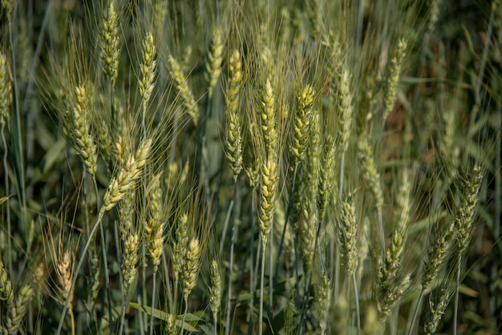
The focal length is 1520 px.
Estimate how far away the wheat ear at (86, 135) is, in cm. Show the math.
Edges: (75, 86), (92, 175)
Actual size ~ 9.3 cm
Size in the image = sqrt((92 - 75)**2 + (175 - 86)**2) = 91 px
Distance from the camera = focal length * actual size / size in the image = 1520 * 9.3 / 91 = 155.3 cm
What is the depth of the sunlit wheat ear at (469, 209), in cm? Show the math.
Edges: (479, 165), (458, 254)
Actual size ~ 9.5 cm
Size in the image = sqrt((479 - 458)**2 + (254 - 165)**2) = 91 px
Distance from the camera = focal length * actual size / size in the image = 1520 * 9.5 / 91 = 158.7 cm
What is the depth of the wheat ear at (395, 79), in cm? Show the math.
Edges: (402, 38), (384, 120)
Actual size ~ 9.7 cm
Size in the image = sqrt((402 - 384)**2 + (120 - 38)**2) = 84 px
Distance from the camera = focal length * actual size / size in the image = 1520 * 9.7 / 84 = 175.5 cm
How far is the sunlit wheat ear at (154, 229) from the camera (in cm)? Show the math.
Edges: (155, 176), (154, 272)
Actual size ~ 9.7 cm
Size in the image = sqrt((155 - 154)**2 + (272 - 176)**2) = 96 px
Distance from the camera = focal length * actual size / size in the image = 1520 * 9.7 / 96 = 153.6 cm
